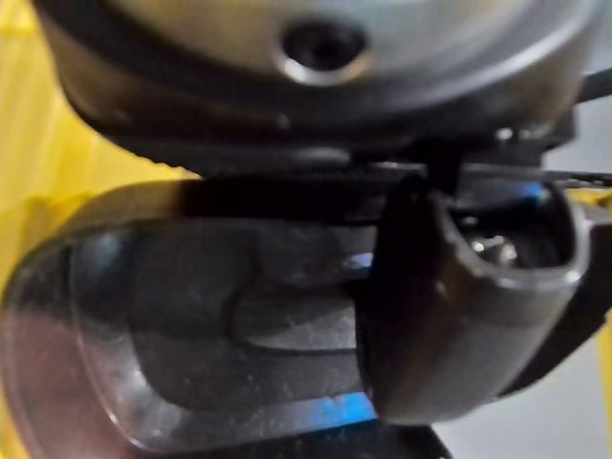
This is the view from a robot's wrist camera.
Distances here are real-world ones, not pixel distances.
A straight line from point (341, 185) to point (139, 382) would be 0.122 meters long.
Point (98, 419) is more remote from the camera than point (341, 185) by 0.042 meters.
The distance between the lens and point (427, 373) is 0.063 meters.
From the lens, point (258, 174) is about 0.065 meters away.
